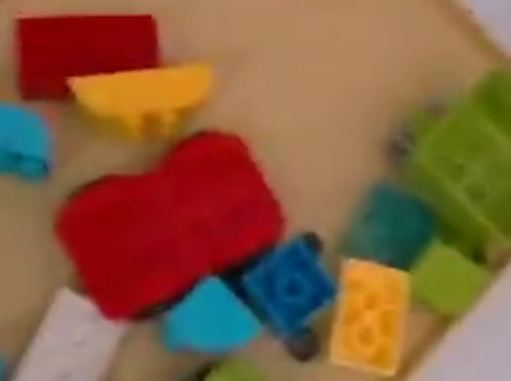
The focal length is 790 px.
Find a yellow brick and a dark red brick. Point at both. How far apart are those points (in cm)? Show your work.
Yellow brick: pixel (368, 319), depth ~ 35.8 cm
Dark red brick: pixel (89, 57), depth ~ 35.3 cm
Offset in the image plane ~ 17.2 cm
Depth offset = 35.8 - 35.3 = 0.5 cm
Total distance = sqrt(offset in the image plane**2 + depth offset**2) = sqrt(17.2**2 + 0.5**2) = 17.2 cm
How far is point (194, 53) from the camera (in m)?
0.39
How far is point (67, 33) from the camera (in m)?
0.35
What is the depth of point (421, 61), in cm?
41.2
